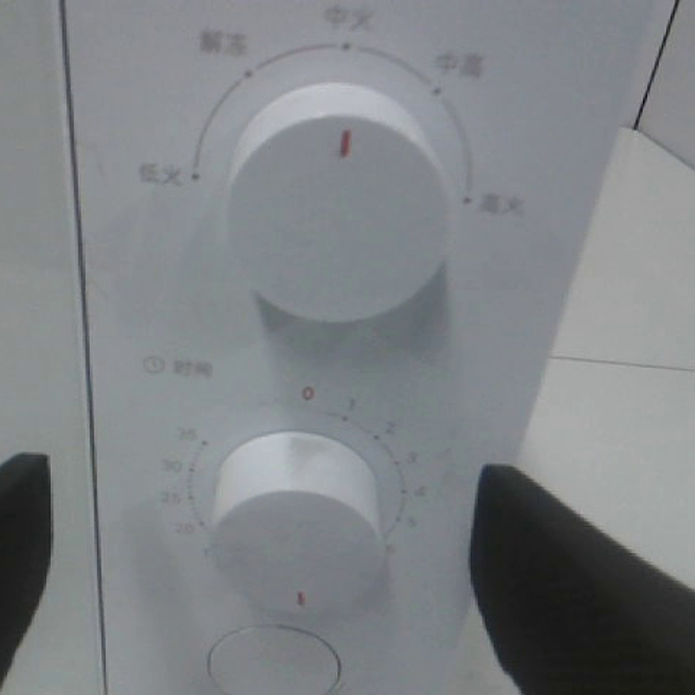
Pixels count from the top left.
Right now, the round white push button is 94 millimetres from the gripper tips.
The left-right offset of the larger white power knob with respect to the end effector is 11 millimetres to the right.
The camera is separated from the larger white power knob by 114 millimetres.
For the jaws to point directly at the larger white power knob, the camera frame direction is up.
